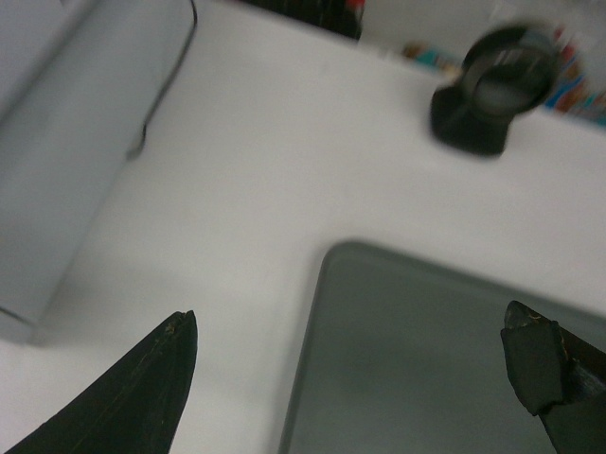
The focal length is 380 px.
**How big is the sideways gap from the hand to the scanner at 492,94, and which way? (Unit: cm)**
Right 17.6 centimeters

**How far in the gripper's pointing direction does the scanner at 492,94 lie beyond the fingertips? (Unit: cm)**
32.4 centimeters

